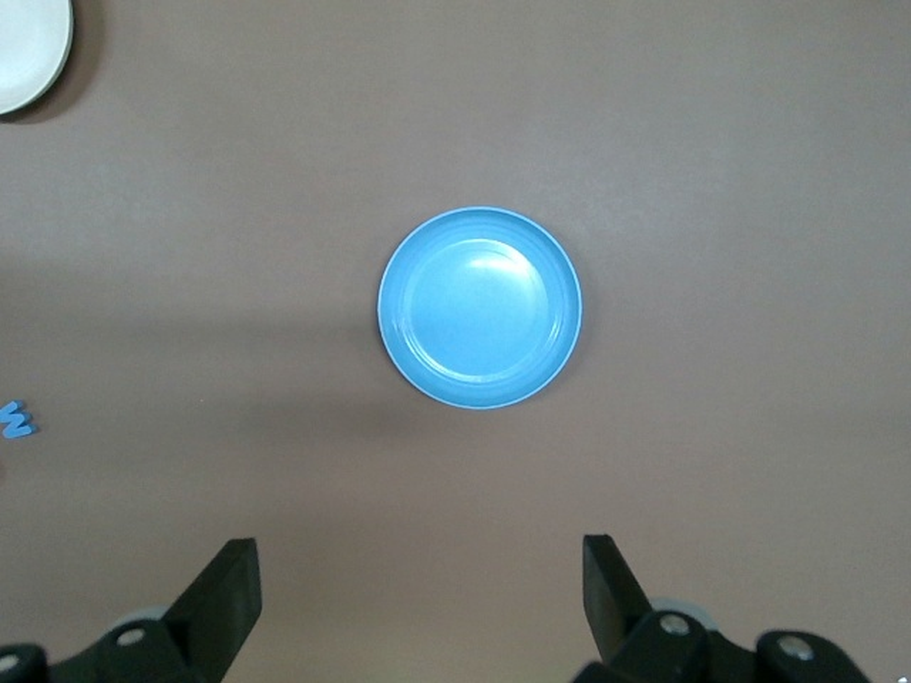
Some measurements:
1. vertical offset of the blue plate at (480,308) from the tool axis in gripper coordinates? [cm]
Up by 5.0 cm.
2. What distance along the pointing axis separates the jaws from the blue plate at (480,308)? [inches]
15.6 in.
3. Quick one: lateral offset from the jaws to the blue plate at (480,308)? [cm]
Right by 3.6 cm.
